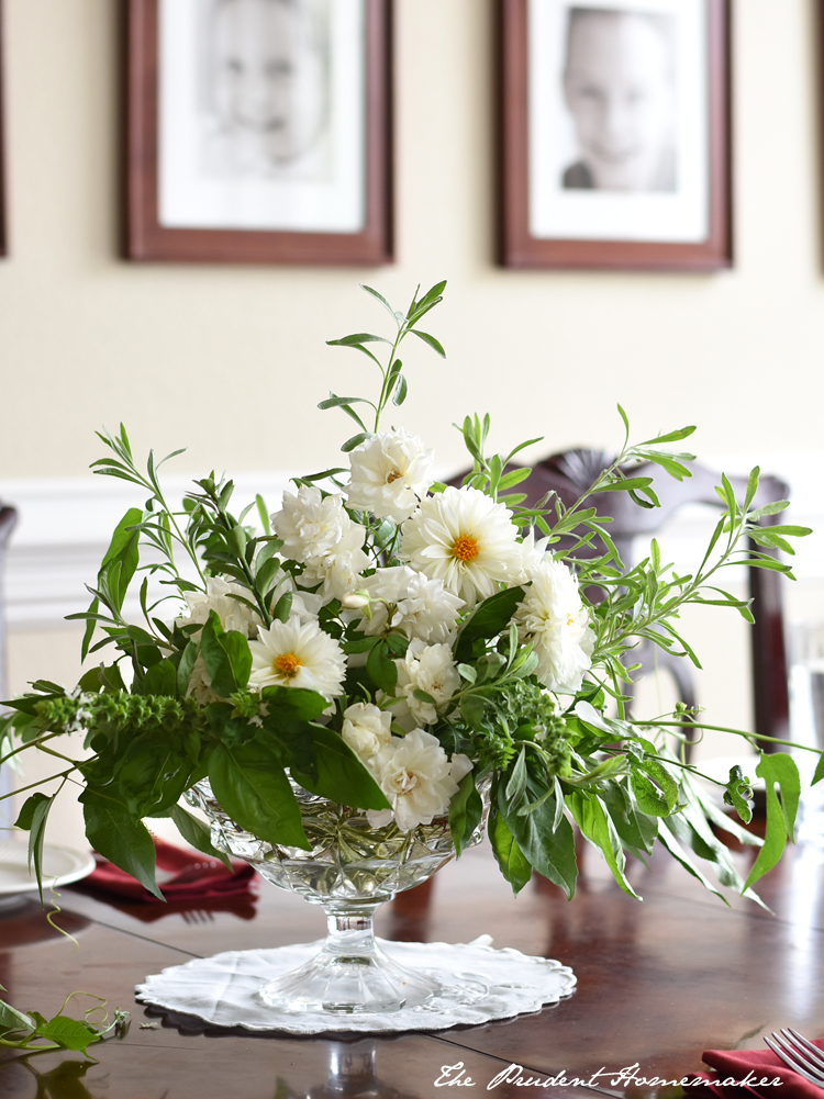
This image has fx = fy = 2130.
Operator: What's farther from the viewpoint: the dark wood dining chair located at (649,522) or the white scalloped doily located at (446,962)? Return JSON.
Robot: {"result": "dark wood dining chair"}
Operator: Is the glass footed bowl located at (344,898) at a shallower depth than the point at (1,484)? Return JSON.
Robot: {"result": true}
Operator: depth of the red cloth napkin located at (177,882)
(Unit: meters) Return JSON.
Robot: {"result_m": 1.82}
